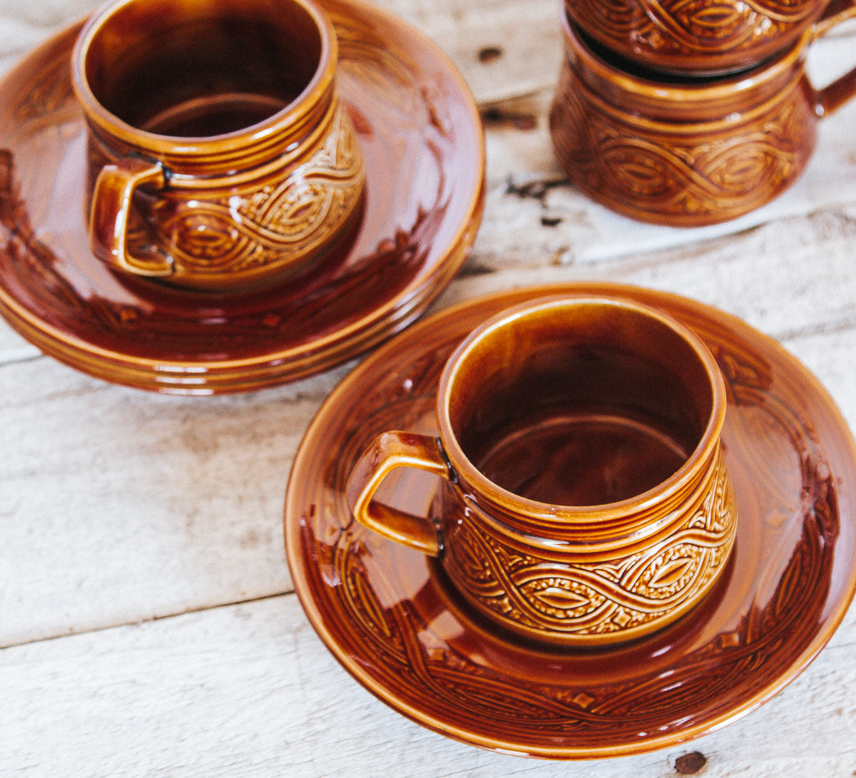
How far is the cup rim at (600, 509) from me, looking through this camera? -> 0.402 m
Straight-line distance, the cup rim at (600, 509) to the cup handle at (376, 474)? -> 0.065 m
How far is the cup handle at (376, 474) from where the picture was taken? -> 0.424 m
